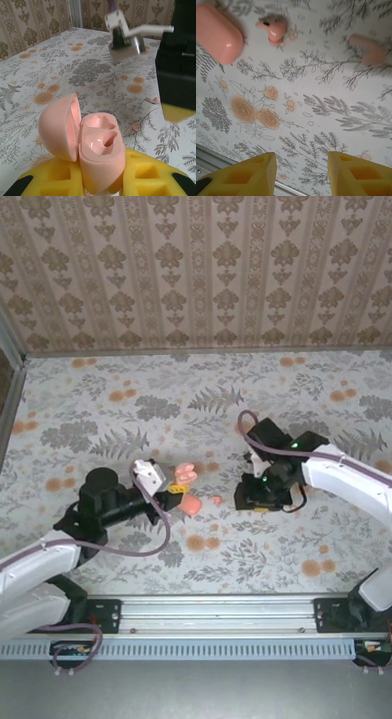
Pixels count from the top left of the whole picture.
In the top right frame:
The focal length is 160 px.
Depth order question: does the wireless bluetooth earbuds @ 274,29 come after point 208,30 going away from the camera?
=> no
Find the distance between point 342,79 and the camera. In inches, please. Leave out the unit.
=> 5.7
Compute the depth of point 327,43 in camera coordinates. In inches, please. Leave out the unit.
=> 5.4
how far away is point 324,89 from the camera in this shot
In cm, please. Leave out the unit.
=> 15.7
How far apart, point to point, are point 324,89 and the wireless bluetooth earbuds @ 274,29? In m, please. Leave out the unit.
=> 0.072
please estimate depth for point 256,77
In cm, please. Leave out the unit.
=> 18.6
